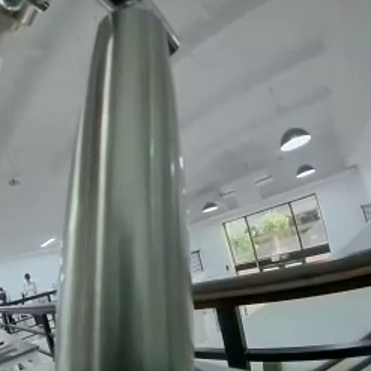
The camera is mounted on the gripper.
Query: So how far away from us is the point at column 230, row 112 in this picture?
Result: Approximately 441.7cm.
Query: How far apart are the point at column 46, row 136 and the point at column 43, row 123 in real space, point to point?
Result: 28.1cm or so.
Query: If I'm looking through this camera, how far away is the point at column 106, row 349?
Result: Around 5.1cm.
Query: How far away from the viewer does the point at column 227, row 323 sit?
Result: I'd say 57.4cm.
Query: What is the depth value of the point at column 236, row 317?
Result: The camera is 56.7cm from the point at column 236, row 317.
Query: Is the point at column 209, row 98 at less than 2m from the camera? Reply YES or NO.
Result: NO
